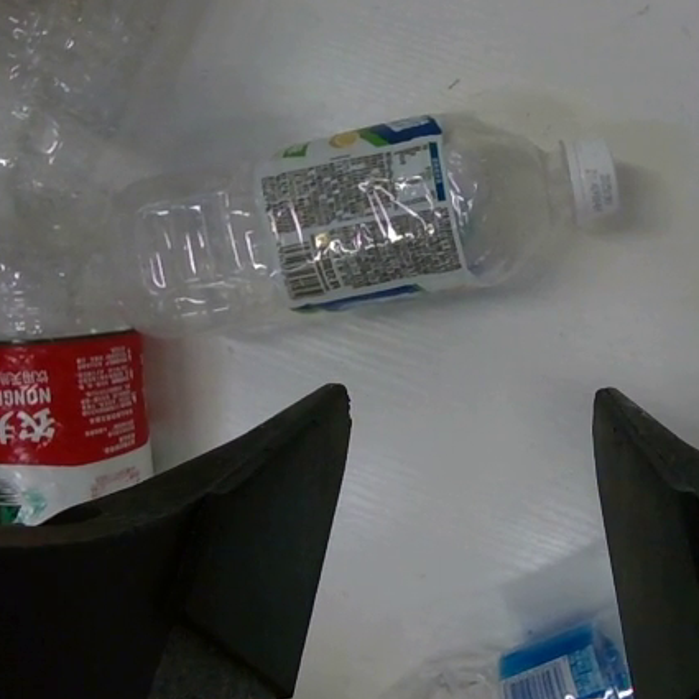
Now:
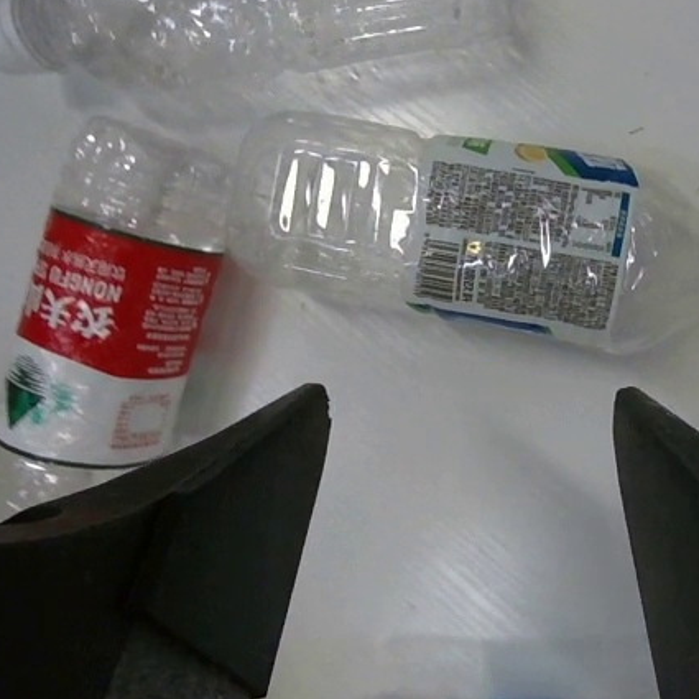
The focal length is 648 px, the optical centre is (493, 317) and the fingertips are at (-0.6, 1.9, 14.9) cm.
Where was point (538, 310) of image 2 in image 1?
[398, 272]
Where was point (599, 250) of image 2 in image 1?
[426, 201]
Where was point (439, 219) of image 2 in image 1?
[284, 226]
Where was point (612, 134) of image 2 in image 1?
[434, 94]
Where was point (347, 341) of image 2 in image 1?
[277, 364]
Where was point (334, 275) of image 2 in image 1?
[219, 308]
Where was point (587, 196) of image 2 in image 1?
[400, 158]
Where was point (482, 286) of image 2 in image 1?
[342, 270]
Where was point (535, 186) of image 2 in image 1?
[353, 167]
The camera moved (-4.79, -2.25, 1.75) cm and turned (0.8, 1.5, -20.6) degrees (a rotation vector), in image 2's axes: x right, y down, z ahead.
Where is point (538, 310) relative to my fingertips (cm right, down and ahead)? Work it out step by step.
Same point in image 1: (398, 272)
Lens distortion: small
Without the rotation = (398, 272) rotated by (-0.8, -1.5, 20.6) degrees = (401, 247)
Parallax in x = 401 - 538 = -137 px
Pixels from centre = 401 - 493 = -92 px
Depth = (focal length * move right - pixels from centre * move ahead) / parallax = (648 * (-4.79) - (-92) * 1.75) / (-137) = (-3103.92 - (-161)) / (-137) = -2942.92 / (-137) = 21.5 cm
Right of the camera = (x - centre x) * depth / focal length = (538 - 493) * 21.5 / 648 = 1.5 cm
Down from the camera = (y - centre y) * depth / focal length = (310 - 317) * 21.5 / 648 = -0.2 cm
From the fingertips = (right, down, depth) - fingertips = (1.5, -0.2, 21.5) - (-0.6, 1.9, 14.9) = (2.1, -2.1, 6.6) cm
Between the fingers? no
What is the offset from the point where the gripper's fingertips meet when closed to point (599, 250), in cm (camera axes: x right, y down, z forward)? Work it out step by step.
Same point in image 1: (426, 201)
Lens distortion: small
Without the rotation = (426, 201) rotated by (-0.8, -1.5, 20.6) degrees = (453, 191)
Parallax in x = 453 - 599 = -146 px
Pixels from centre = 453 - 493 = -40 px
Depth = (focal length * move right - pixels from centre * move ahead) / parallax = (648 * (-4.79) - (-40) * 1.75) / (-146) = (-3103.92 - (-70)) / (-146) = -3033.92 / (-146) = 20.8 cm
Right of the camera = (x - centre x) * depth / focal length = (599 - 493) * 20.8 / 648 = 3.4 cm
Down from the camera = (y - centre y) * depth / focal length = (250 - 317) * 20.8 / 648 = -2.2 cm
From the fingertips = (right, down, depth) - fingertips = (3.4, -2.2, 20.8) - (-0.6, 1.9, 14.9) = (4.0, -4.1, 5.9) cm
Between the fingers? no
